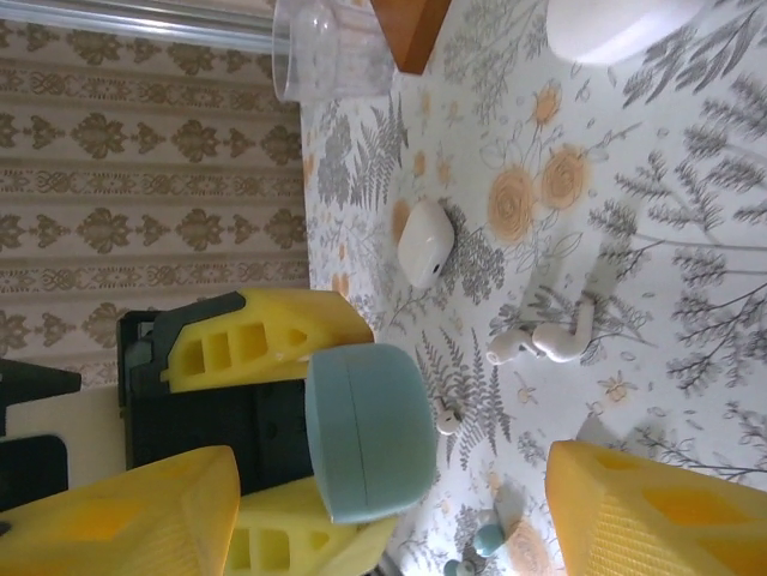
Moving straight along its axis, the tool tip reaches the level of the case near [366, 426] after 7 millimetres.
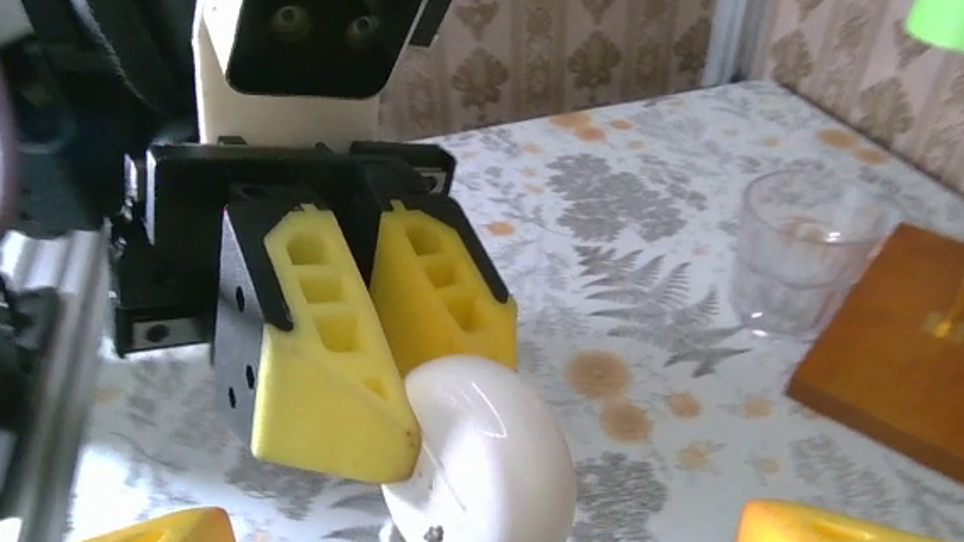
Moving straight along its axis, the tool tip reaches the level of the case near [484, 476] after 27 millimetres.
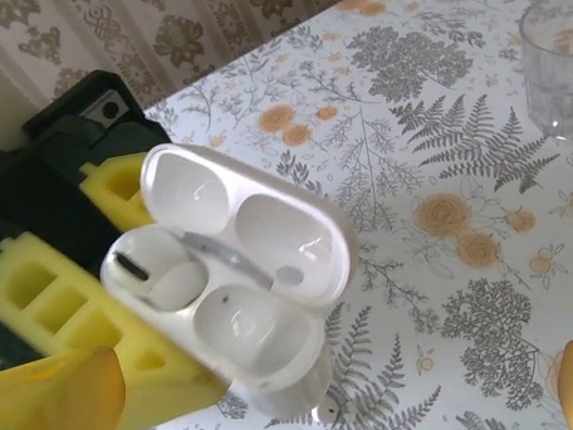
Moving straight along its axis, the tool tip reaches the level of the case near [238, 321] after 11 millimetres.
